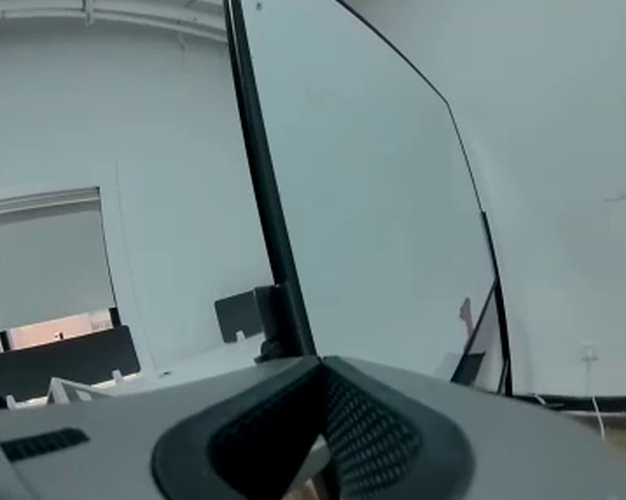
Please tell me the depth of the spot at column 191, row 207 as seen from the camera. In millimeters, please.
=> 1546 mm.
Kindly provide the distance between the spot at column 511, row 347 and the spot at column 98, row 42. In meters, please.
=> 3.142 m.
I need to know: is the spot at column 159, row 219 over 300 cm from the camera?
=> No.
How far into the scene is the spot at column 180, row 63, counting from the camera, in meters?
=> 1.511 m.
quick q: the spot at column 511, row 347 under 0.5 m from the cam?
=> No.
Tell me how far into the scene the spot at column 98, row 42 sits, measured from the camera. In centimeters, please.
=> 118.0 cm.
